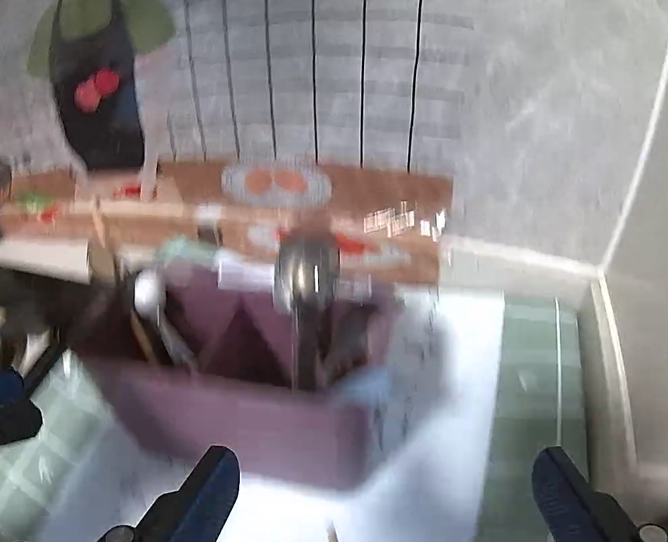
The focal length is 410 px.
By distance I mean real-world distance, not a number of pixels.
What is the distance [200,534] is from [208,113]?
1.209ft

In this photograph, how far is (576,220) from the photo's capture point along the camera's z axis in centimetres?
30.2

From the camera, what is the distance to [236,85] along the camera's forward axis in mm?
337

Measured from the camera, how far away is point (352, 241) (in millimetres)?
385

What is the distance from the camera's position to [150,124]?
0.389 metres

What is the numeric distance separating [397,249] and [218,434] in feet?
0.754

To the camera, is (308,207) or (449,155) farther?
(308,207)

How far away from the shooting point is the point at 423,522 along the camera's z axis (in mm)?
213

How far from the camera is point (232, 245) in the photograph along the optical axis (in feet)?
1.423

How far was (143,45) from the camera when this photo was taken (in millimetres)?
333

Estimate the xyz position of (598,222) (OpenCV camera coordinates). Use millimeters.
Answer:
(219, -49, 295)

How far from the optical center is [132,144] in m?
0.412

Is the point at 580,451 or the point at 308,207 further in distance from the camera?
the point at 308,207

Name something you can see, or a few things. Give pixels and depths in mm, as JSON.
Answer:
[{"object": "metal spoon", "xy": [306, 279], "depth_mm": 233}, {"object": "purple holder", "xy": [254, 412], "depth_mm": 188}, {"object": "white-tipped utensil", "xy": [147, 289], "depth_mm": 250}]

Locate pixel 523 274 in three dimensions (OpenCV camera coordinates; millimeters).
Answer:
(168, -1, 340)

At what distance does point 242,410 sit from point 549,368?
0.749ft

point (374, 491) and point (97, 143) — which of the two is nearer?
point (374, 491)

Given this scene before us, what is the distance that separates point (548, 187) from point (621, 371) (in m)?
0.157
